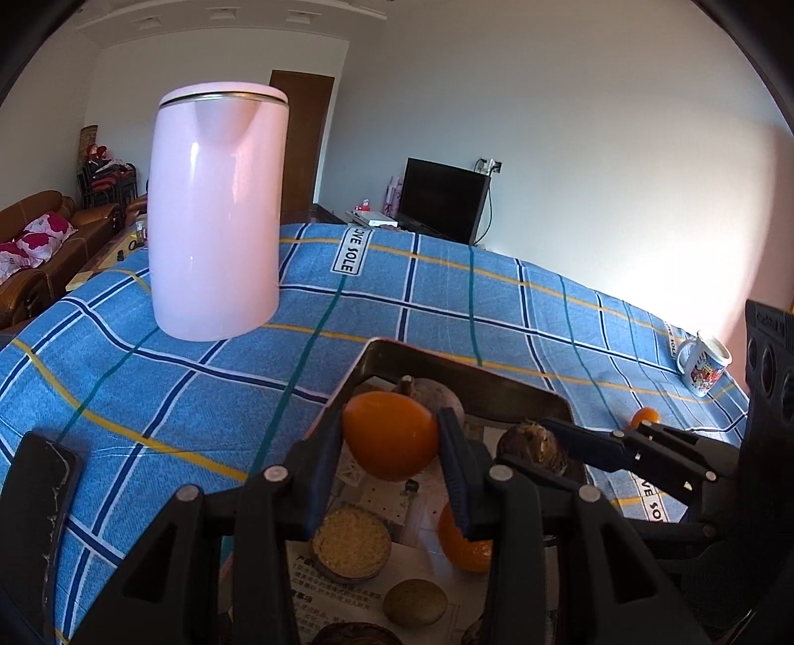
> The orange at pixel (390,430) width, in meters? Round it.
about 0.03 m
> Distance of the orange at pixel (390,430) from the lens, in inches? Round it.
about 4 in
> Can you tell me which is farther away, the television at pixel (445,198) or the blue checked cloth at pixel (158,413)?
the television
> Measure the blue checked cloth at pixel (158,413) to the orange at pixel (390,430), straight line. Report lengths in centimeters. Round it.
about 16 cm
